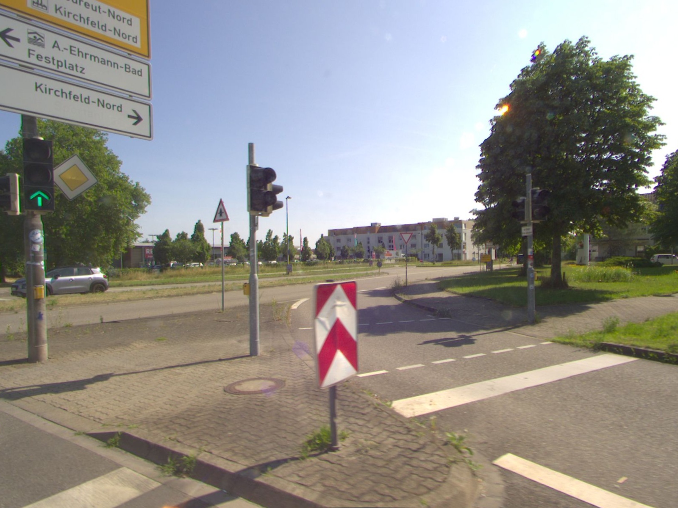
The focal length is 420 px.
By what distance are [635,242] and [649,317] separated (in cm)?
5580

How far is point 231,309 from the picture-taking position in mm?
13994

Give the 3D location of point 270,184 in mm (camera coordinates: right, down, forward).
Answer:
(-1192, -1156, 7362)

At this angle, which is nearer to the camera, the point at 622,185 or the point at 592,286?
the point at 622,185

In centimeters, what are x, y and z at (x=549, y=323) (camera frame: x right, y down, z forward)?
(526, 166, 1005)

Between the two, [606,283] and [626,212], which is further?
[606,283]

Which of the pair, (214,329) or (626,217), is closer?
(214,329)

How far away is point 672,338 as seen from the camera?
7046 mm

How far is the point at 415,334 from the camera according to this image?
9.17m

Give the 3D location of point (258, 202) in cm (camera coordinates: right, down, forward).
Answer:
(-130, -80, 690)

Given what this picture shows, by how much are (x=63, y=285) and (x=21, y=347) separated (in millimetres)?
16368

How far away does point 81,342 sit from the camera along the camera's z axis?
27.8 ft

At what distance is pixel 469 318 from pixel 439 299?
14.4ft

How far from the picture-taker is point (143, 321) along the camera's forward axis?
1193 centimetres

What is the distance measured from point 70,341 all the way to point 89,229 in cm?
3782

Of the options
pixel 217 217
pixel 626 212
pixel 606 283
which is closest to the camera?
pixel 217 217

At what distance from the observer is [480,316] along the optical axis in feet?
39.2

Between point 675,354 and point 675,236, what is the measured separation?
1336 inches

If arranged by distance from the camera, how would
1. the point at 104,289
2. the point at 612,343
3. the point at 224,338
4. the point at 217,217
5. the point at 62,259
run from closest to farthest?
the point at 612,343
the point at 224,338
the point at 217,217
the point at 104,289
the point at 62,259

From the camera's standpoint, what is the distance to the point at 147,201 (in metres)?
46.1

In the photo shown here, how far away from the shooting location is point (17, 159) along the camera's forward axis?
38.0m

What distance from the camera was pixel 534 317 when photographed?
33.1 feet

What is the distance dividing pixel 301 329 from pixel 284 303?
5.77 m
